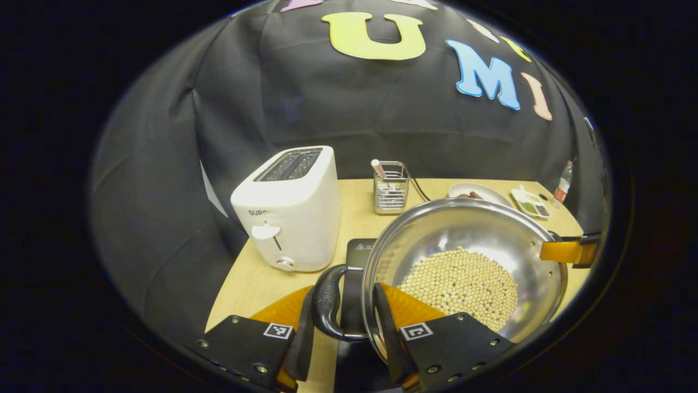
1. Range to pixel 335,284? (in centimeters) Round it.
13
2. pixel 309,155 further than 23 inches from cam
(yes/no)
no
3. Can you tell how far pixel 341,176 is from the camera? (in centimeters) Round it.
59
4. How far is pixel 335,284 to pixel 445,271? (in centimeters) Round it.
16
